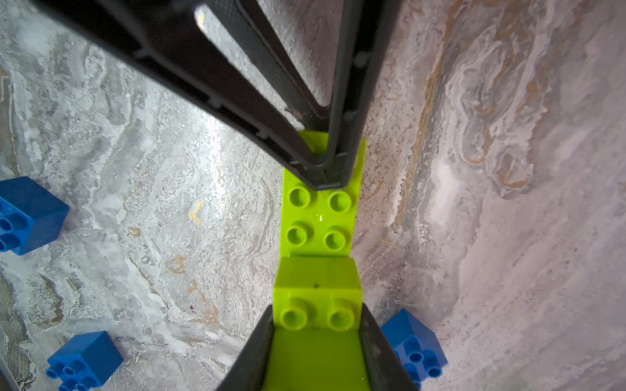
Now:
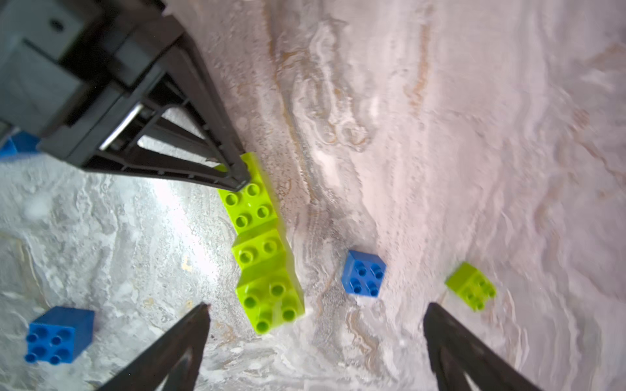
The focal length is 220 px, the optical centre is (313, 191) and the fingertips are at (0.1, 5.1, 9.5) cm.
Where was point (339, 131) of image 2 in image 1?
[495, 151]
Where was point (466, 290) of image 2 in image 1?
out of view
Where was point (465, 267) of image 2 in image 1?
out of view
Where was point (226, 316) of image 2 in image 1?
[216, 296]
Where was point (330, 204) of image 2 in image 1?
[414, 243]
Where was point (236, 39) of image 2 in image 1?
out of view
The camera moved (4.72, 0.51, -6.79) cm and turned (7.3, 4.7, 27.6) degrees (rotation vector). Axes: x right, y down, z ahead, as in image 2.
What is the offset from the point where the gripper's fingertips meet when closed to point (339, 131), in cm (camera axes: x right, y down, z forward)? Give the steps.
In image 1: (495, 151)
Lens distortion: small
With the camera's turn undone = (495, 151) rotated by (-7.3, -4.7, -27.6) degrees = (433, 112)
Disparity in x = 433 - 339 = 94 px
Pixels from centre = 433 - 313 = 120 px
Depth = (focal length * move right - pixels from centre * move ahead) / disparity = (220 * 4.72 - 120 * (-6.79)) / 94 = (1038.4 - (-814.8)) / 94 = 1853.2 / 94 = 19.7 cm
Right of the camera: about 2.4 cm
Down from the camera: about -5.0 cm
Offset = (right, down, depth) - fingertips = (2.4, -5.0, 19.7) - (0.1, 5.1, 9.5) = (2.3, -10.1, 10.2) cm
If I closed now, would that point be between the fingertips? no
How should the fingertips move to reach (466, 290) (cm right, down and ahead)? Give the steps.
In image 1: out of view, so can't triangulate
Depth by eye: about 21.5 cm
Right of the camera: about 15.0 cm
Down from the camera: about 9.1 cm
Offset = (right, down, depth) - fingertips = (15.0, 9.1, 21.5) - (0.1, 5.1, 9.5) = (14.9, 4.0, 12.0) cm
If I closed now, would that point be between the fingertips? no
